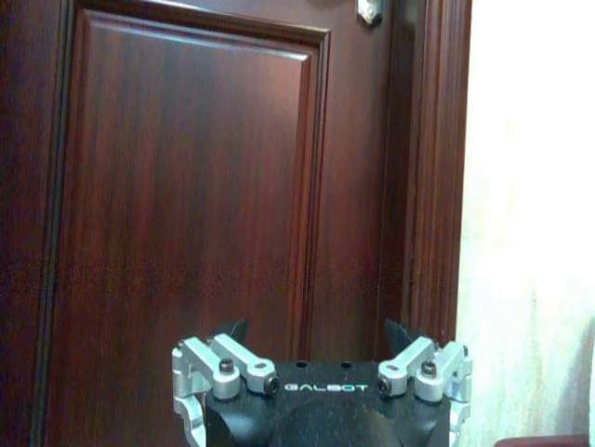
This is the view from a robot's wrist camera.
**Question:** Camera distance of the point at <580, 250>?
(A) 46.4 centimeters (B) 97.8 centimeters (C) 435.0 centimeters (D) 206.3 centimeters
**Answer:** A

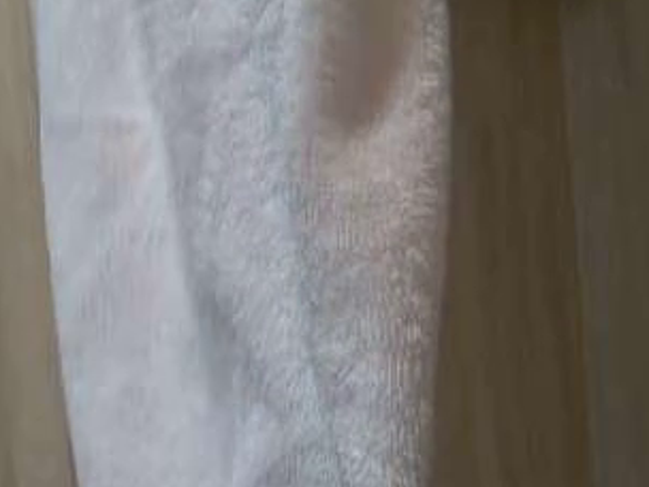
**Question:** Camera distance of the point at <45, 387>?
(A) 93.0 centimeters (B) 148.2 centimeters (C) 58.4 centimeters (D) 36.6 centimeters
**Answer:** A

